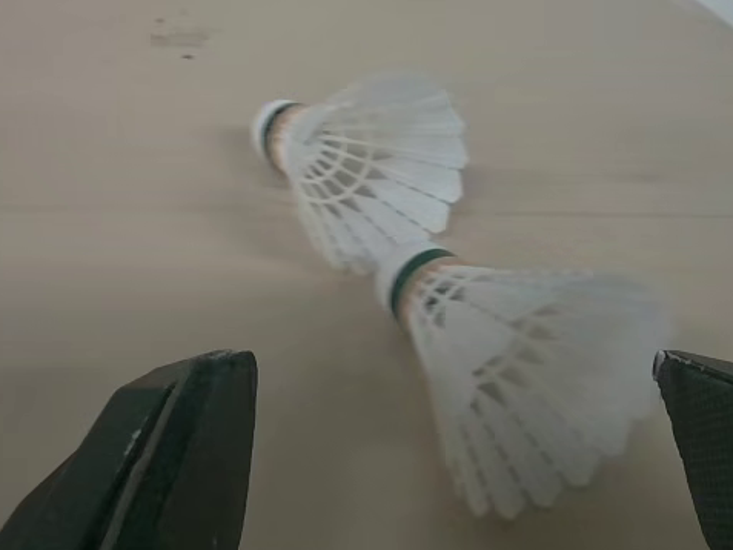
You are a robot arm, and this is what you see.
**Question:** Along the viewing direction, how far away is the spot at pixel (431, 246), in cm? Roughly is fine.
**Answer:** 16

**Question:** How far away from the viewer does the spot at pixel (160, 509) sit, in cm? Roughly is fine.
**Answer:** 6

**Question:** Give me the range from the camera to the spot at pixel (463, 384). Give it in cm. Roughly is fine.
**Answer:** 12

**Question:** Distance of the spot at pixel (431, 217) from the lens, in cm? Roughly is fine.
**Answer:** 19

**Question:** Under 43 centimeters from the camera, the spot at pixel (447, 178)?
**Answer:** yes

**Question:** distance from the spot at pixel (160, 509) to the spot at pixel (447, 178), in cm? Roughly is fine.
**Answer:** 15

